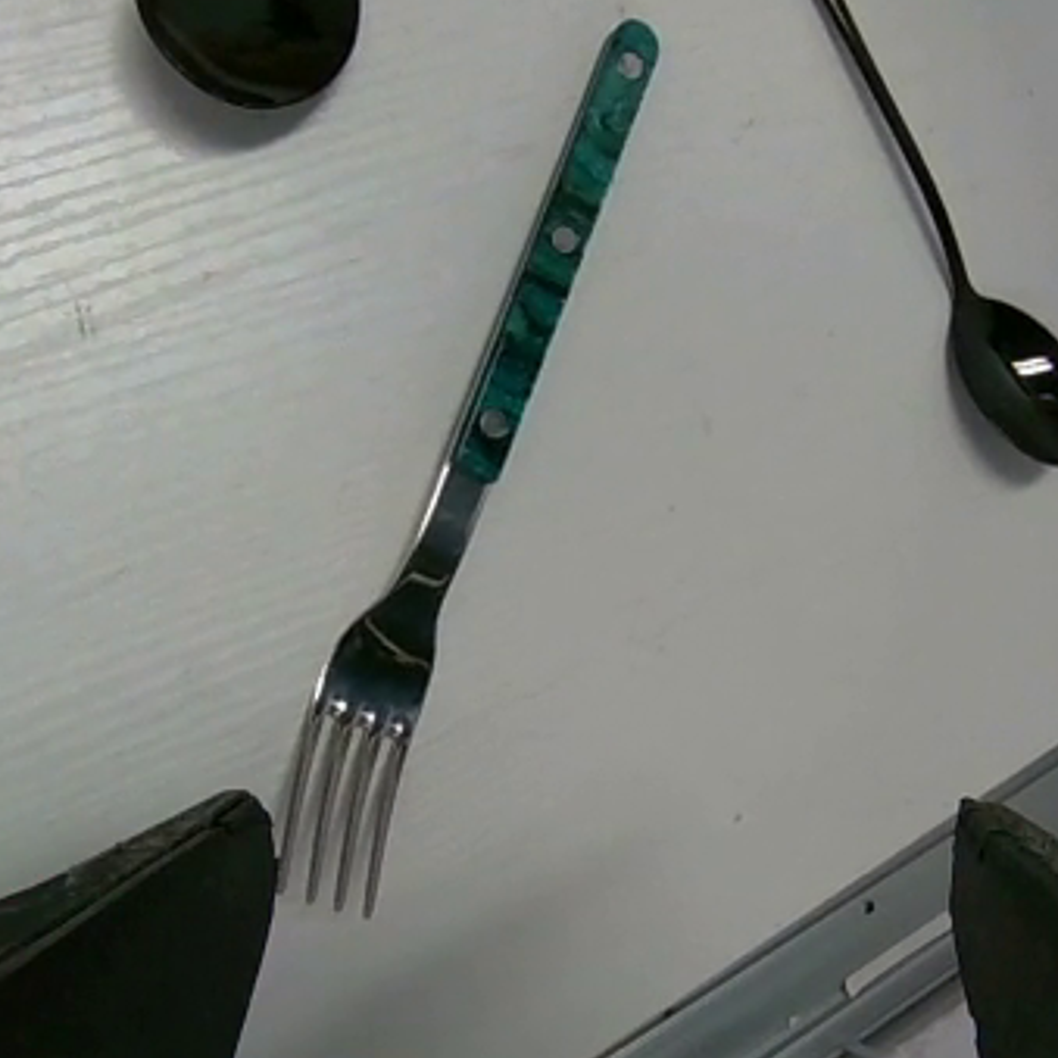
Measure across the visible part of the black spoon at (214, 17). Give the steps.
Real span ~ 4.4 cm
Opposite edges: (138, 17), (357, 17)
Span in pixels = 357 - 138 = 219 px
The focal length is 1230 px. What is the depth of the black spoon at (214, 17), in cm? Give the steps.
Depth = focal length * real span / span in pixels = 1230 * 4.4 / 219 = 24.7 cm
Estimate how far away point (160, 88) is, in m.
0.243
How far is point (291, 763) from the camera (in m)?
0.267
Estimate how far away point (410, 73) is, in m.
0.267
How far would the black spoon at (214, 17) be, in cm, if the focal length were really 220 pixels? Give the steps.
Depth = focal length * real span / span in pixels = 220 * 4.4 / 219 = 4.4 cm
